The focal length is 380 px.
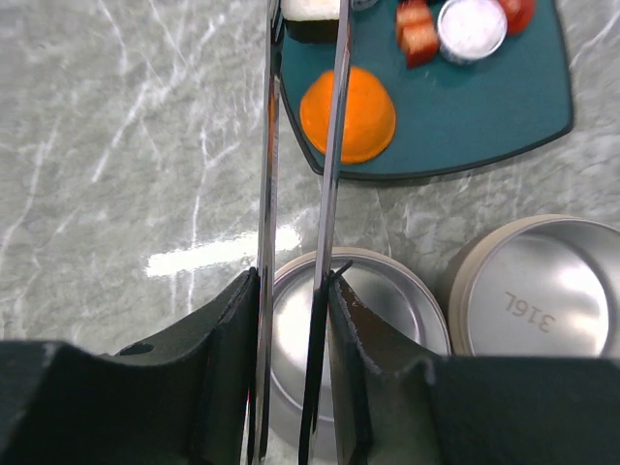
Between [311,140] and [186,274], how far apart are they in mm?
124

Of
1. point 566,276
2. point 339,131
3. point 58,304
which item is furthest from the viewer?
point 58,304

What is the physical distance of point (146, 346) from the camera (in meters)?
0.077

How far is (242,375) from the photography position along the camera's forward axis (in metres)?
0.097

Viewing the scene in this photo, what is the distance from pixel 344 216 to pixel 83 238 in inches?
7.28

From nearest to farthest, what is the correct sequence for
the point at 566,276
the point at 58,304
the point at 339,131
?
the point at 339,131 → the point at 566,276 → the point at 58,304

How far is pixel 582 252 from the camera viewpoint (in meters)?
0.227

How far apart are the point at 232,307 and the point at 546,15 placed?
0.279m

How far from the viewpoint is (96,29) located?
28.2 centimetres

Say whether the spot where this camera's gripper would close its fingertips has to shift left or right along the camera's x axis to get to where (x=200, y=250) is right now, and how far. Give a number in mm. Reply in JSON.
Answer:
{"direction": "left", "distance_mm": 69}

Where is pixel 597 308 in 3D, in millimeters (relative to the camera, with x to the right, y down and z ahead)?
(182, 47, 237)

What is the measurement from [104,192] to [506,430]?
0.293 meters

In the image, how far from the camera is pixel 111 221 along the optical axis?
0.267 m

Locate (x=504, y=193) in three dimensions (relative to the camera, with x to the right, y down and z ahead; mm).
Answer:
(132, -28, 255)

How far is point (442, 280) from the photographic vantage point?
0.246 meters

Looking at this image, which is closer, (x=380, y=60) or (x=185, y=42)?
(x=380, y=60)

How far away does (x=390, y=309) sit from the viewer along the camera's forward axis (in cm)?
24.3

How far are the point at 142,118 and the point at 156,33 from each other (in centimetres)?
6.6

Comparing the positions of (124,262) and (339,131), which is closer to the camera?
(339,131)

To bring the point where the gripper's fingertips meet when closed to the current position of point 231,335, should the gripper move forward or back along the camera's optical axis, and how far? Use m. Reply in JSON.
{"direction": "back", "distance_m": 0.064}

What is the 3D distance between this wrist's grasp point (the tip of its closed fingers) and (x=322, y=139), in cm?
11.5

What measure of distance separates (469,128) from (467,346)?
0.456ft

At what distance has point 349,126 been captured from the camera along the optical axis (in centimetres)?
22.5

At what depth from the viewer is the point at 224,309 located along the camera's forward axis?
0.333 ft

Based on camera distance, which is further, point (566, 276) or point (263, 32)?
point (263, 32)

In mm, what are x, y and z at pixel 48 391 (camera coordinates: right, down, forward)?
(-22, 13, 32)

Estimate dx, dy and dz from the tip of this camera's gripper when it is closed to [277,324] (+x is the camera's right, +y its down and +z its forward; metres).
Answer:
(-0.014, 0.040, 0.098)
